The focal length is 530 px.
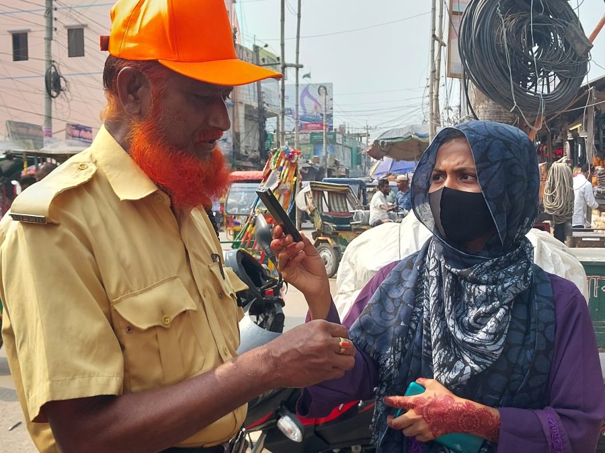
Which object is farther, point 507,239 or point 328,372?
point 507,239

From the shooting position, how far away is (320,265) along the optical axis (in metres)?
1.75

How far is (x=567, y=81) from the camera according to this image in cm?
587

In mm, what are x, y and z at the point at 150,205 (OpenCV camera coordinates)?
(-373, -51, 1315)

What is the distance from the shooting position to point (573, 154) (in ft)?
45.6

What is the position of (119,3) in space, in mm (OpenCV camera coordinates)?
(-455, -557, 1329)

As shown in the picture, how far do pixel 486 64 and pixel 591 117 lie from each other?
6.71 m

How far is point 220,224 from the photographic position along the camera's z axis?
1950cm

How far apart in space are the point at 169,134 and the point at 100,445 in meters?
0.73

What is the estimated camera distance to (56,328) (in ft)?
3.38

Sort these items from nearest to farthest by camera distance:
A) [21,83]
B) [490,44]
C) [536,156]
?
[536,156], [490,44], [21,83]

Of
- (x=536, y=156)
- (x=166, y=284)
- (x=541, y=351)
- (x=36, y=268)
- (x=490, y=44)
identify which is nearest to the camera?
(x=36, y=268)

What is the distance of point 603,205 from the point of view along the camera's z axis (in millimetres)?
11295

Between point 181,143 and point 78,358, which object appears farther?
point 181,143

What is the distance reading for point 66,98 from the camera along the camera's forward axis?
84.8 ft

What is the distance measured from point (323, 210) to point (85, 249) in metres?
10.0

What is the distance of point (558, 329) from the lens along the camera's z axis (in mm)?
1494

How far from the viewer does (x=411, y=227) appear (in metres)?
3.36

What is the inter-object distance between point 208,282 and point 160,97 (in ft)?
1.65

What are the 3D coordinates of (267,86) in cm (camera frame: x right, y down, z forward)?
(-288, -1140, 4346)

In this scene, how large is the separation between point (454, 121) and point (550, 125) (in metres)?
3.39

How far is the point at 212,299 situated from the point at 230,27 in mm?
751

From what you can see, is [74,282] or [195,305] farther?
[195,305]
